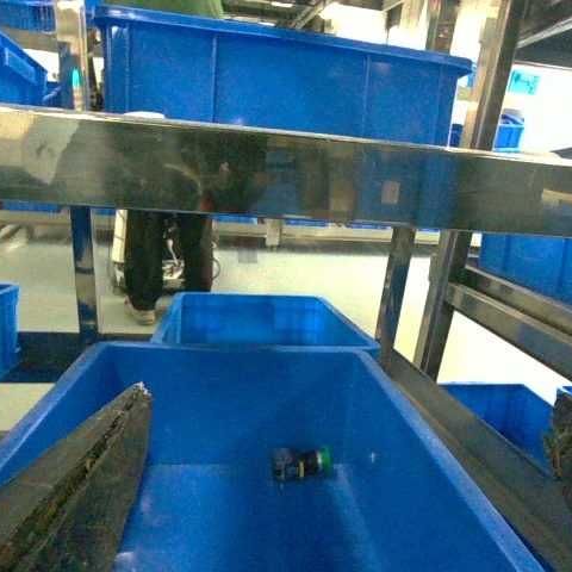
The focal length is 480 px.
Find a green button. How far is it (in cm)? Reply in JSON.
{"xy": [304, 462], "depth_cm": 62.5}
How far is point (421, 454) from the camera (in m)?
0.416
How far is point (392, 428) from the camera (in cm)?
49.1
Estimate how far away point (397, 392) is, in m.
0.518
